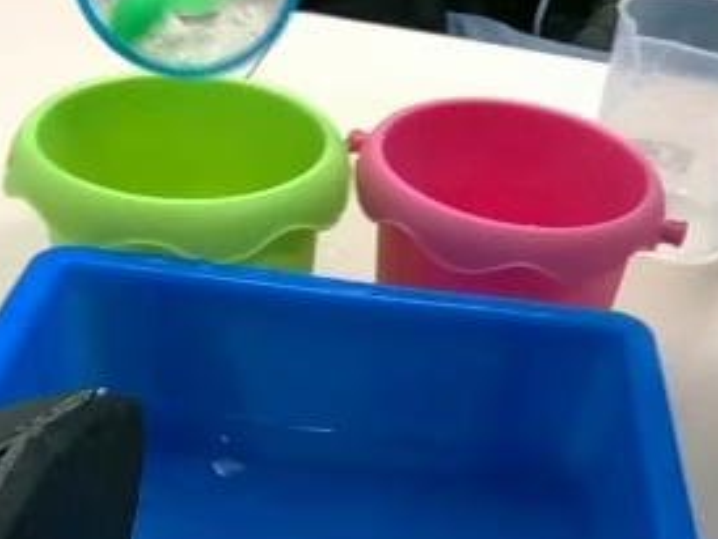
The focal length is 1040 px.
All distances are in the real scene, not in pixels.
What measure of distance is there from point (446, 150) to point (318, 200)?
0.07 metres

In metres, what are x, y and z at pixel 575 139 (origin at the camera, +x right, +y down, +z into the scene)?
(0.086, -0.051, 0.410)

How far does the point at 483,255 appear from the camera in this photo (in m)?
0.33

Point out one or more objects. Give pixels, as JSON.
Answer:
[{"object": "wide clear plastic cup", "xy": [703, 105]}]

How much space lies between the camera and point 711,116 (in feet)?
1.49

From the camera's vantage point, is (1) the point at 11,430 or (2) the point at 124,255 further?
(2) the point at 124,255

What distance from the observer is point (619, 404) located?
0.29 m

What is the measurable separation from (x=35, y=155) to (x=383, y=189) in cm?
11.2

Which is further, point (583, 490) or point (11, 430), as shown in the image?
point (583, 490)

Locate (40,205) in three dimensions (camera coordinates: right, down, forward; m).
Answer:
(-0.101, -0.020, 0.340)

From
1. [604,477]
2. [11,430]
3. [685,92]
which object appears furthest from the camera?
[685,92]

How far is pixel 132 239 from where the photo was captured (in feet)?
1.08

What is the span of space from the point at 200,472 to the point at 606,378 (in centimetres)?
13.3

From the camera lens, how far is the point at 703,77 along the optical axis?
0.45 meters

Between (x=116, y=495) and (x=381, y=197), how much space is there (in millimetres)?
261

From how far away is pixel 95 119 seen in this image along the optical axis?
0.39 meters

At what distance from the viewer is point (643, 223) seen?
34.3cm

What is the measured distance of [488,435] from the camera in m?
0.32
